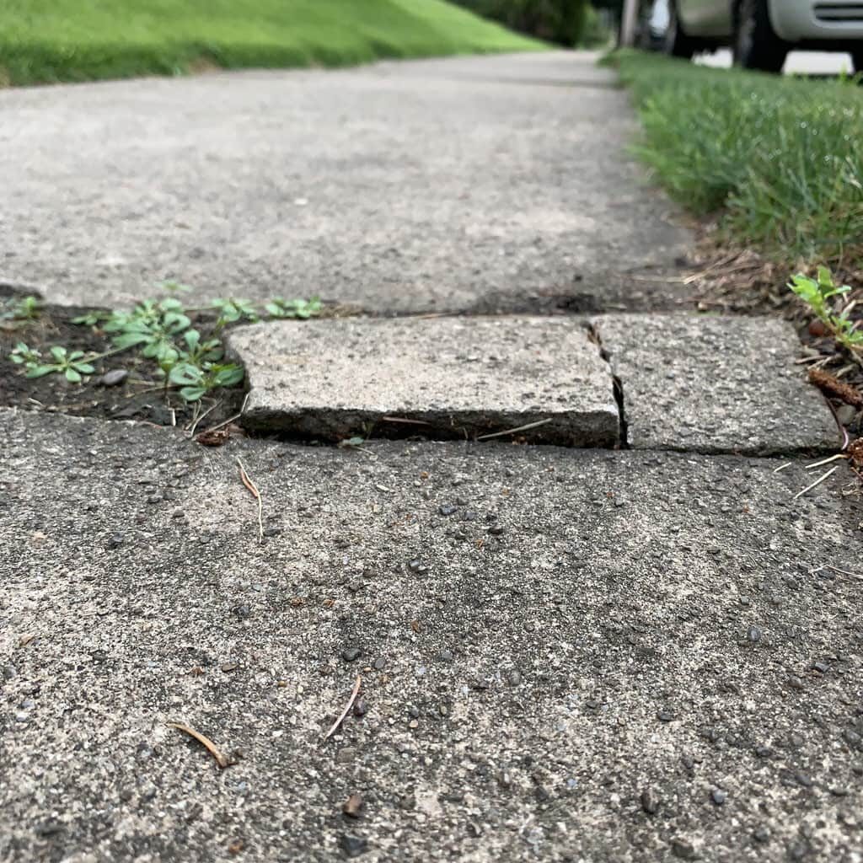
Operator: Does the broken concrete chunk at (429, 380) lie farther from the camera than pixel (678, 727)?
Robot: yes
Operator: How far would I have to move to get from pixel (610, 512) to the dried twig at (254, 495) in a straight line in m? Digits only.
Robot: 0.138
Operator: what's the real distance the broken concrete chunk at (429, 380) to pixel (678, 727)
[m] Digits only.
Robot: 0.200
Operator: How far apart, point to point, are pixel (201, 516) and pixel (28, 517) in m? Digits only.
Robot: 0.064
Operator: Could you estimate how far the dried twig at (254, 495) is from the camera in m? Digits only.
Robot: 0.487
